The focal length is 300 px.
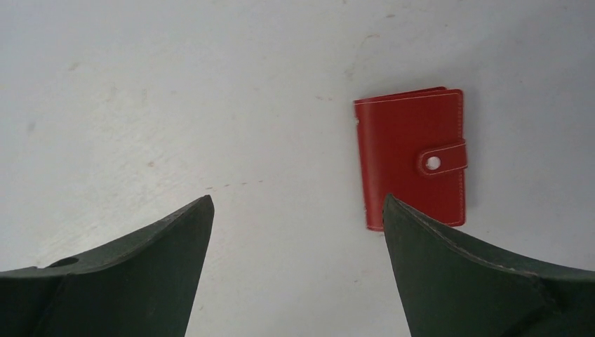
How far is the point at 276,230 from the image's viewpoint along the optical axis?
0.882 feet

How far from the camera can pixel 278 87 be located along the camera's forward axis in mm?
246

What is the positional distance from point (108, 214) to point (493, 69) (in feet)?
1.155

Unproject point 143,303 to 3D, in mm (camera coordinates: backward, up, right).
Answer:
(-82, -37, -43)

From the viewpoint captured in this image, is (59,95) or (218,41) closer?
(218,41)

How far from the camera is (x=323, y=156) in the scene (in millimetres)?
253

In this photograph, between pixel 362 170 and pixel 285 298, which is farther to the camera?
pixel 285 298

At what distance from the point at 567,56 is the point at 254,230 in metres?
0.282

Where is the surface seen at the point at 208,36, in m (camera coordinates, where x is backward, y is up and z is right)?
(-0.243, 0.107, -0.075)

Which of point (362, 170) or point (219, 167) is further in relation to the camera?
point (219, 167)

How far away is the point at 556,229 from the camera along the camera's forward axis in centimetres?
24.7

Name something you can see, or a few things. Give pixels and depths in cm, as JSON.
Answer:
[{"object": "red card holder", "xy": [410, 158], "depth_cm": 22.7}]

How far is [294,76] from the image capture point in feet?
0.799

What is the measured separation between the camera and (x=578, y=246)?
0.813ft

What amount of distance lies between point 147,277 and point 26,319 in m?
0.033

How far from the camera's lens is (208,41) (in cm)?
24.4

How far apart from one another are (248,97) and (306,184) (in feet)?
0.286

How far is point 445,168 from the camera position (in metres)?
0.225
